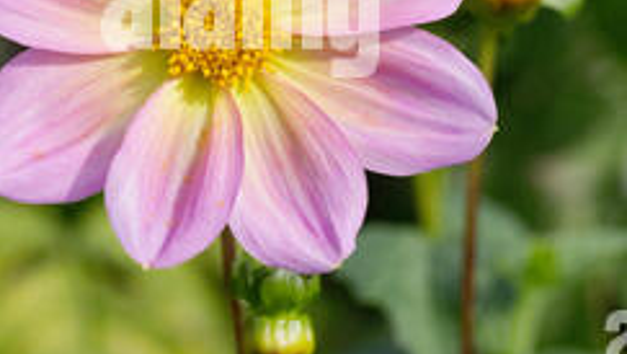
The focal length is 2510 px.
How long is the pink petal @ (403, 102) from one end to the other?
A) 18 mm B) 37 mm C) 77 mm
B) 37 mm
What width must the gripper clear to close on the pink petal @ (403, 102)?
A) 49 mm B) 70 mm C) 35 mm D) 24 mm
D) 24 mm
